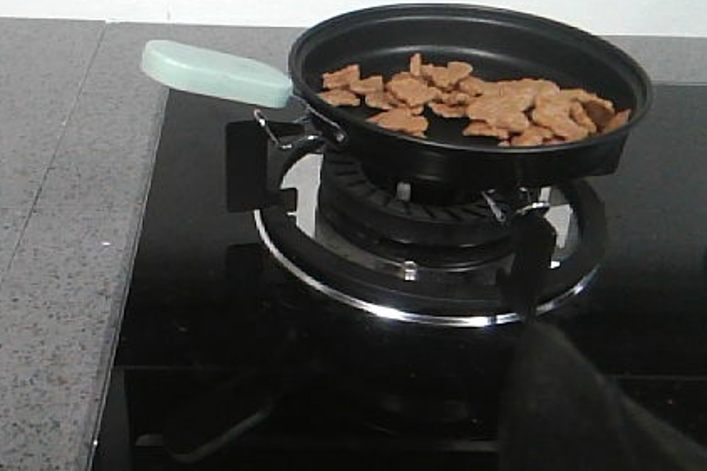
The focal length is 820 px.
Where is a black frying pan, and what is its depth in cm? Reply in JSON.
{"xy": [503, 42], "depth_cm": 45.2}
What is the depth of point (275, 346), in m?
0.355
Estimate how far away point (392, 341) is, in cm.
35.7
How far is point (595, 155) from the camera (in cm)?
33.6
